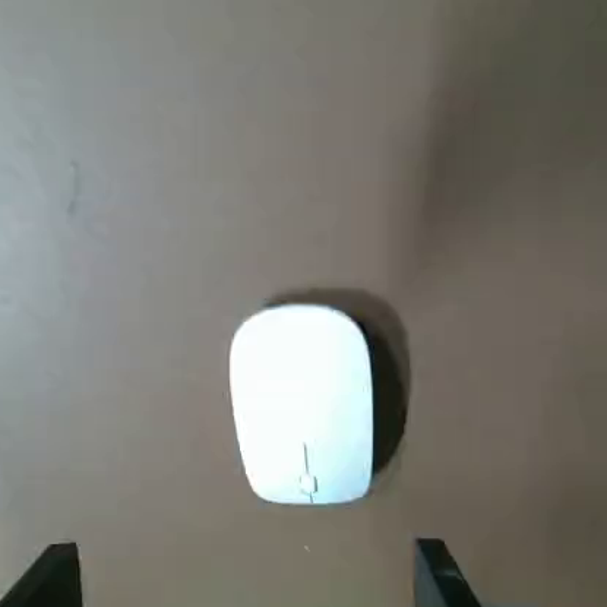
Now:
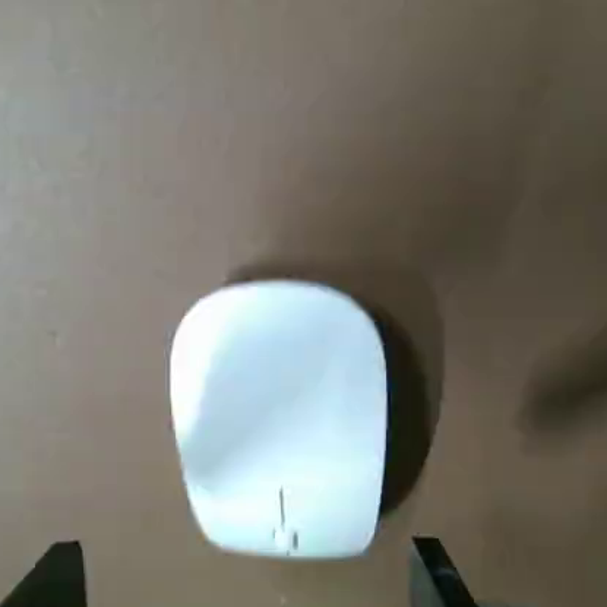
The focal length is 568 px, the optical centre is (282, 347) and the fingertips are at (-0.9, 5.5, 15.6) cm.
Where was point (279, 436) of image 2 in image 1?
[302, 410]
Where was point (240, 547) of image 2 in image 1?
[277, 497]
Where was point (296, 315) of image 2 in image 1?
[309, 328]
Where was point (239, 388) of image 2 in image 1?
[274, 378]
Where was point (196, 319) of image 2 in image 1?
[244, 334]
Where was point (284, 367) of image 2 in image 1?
[303, 362]
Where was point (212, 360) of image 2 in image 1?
[255, 362]
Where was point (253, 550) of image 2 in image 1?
[286, 499]
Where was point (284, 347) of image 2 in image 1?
[303, 348]
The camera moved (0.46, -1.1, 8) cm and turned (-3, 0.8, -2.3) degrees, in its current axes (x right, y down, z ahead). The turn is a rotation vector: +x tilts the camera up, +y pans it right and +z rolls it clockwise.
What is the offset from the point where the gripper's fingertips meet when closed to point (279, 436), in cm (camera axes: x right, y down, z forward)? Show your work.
In image 1: (302, 410)
Lens distortion: small
Corrected for the turn = (302, 410) rotated by (3, -0.8, 2.3) degrees = (292, 381)
Shift in y = 381 - 436 = -55 px
Pixels from centre = 381 - 347 = 34 px
Depth = (focal length * move down - pixels from centre * move ahead) / shift = (568 * (-1.1) - 34 * 8) / (-55) = (-624.8 - 272) / (-55) = -896.8 / (-55) = 16.3 cm
Right of the camera = (x - centre x) * depth / focal length = (279 - 282) * 16.3 / 568 = -0.1 cm
Down from the camera = (y - centre y) * depth / focal length = (436 - 347) * 16.3 / 568 = 2.6 cm
Offset = (right, down, depth) - fingertips = (-0.1, 2.6, 16.3) - (-0.9, 5.5, 15.6) = (0.8, -2.9, 0.7) cm
Between the fingers? no
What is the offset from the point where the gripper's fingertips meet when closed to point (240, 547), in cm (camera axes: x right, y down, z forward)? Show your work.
In image 1: (277, 497)
Lens distortion: small
Corrected for the turn = (277, 497) rotated by (3, -0.8, 2.3) degrees = (264, 465)
Shift in y = 465 - 547 = -82 px
Pixels from centre = 465 - 347 = 118 px
Depth = (focal length * move down - pixels from centre * move ahead) / shift = (568 * (-1.1) - 118 * 8) / (-82) = (-624.8 - 944) / (-82) = -1568.8 / (-82) = 19.1 cm
Right of the camera = (x - centre x) * depth / focal length = (240 - 282) * 19.1 / 568 = -1.4 cm
Down from the camera = (y - centre y) * depth / focal length = (547 - 347) * 19.1 / 568 = 6.7 cm
Offset = (right, down, depth) - fingertips = (-1.4, 6.7, 19.1) - (-0.9, 5.5, 15.6) = (-0.5, 1.2, 3.5) cm
Between the fingers? no
